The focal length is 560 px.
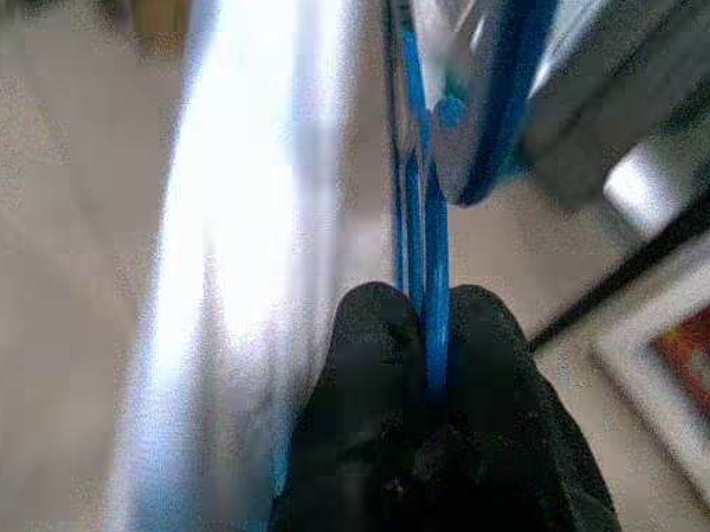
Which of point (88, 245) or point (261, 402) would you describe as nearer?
point (261, 402)

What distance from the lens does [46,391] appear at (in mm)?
875

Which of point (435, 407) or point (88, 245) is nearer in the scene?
point (435, 407)

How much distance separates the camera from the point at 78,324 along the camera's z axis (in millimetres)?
927

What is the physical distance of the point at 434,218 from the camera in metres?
0.085

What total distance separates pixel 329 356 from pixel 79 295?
0.987 meters

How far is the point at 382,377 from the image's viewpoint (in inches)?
2.67

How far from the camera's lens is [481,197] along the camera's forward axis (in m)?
0.066

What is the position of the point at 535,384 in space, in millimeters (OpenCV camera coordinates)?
(23, 15, 70)

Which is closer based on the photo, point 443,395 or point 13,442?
point 443,395

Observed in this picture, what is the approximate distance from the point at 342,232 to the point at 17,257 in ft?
3.248

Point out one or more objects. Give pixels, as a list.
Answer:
- blue hanger (418, 240)

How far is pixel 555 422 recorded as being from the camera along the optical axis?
0.065 meters

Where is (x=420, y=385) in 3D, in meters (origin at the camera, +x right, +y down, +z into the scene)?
(0.008, 0.015, 0.069)

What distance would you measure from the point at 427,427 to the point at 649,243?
483 mm

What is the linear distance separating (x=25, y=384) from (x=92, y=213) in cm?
31.8

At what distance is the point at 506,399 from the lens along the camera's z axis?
0.066 m

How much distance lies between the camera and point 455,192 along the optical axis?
63 mm
